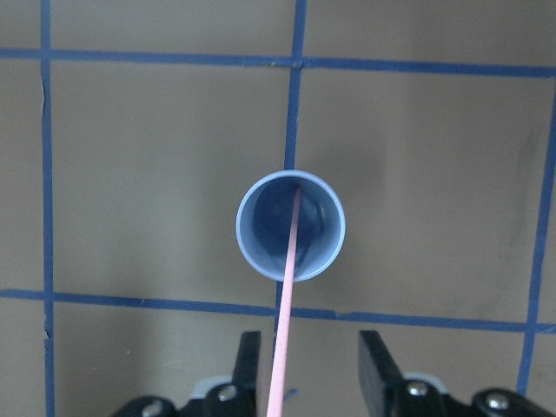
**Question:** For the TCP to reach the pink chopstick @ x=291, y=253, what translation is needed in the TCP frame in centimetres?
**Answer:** 0.3 left; 0.5 up; 15.7 forward

